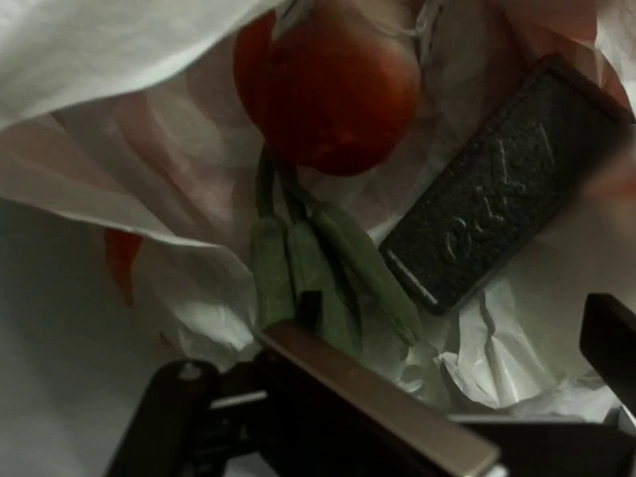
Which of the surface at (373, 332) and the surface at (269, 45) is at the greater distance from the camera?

surface at (373, 332)

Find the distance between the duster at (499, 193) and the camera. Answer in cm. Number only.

22.1

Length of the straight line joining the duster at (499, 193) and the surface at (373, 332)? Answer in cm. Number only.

10.6

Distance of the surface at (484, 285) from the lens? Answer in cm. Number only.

24.6

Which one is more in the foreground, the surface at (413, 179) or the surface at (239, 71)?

surface at (239, 71)

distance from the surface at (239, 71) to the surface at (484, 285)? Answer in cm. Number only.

15.6

